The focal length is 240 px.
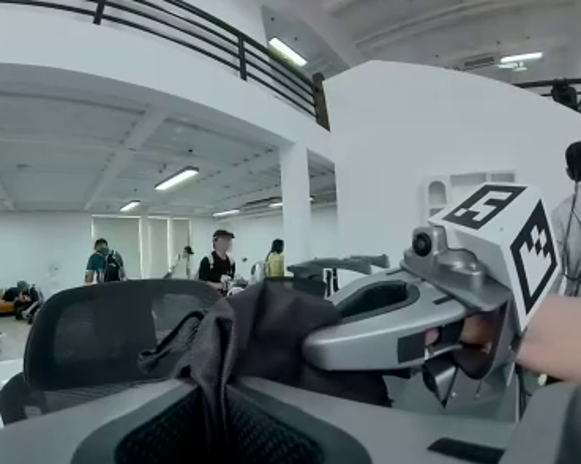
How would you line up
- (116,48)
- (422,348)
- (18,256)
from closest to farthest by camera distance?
(422,348)
(116,48)
(18,256)

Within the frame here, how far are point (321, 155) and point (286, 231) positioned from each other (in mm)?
1203

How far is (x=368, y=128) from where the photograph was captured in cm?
331.8

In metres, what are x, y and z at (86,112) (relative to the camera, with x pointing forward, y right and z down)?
(1.607, -1.791, -1.232)

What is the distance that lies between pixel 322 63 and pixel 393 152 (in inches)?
134.76

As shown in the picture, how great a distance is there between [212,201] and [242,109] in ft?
9.378

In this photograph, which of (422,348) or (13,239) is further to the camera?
(13,239)

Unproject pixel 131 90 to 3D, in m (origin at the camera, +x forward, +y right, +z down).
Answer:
(1.282, -0.985, -1.020)

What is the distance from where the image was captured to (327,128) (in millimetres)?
3695

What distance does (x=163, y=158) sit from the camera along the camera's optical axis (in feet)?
9.776

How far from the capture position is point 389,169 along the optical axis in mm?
3173

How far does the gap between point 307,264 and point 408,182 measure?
1824mm

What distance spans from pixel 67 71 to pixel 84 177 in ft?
9.614

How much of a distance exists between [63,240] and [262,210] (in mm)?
4294

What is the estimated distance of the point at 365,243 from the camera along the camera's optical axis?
3.290 m

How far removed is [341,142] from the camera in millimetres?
3521

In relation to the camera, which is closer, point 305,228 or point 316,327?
point 316,327

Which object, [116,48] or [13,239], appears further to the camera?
[13,239]

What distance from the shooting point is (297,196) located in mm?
2708

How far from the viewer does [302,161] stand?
2830 mm

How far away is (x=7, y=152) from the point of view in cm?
153.3

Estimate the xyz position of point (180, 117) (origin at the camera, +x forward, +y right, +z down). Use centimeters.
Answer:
(219.0, -104.2, -122.1)

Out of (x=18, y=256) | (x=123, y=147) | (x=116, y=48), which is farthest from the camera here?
(x=18, y=256)
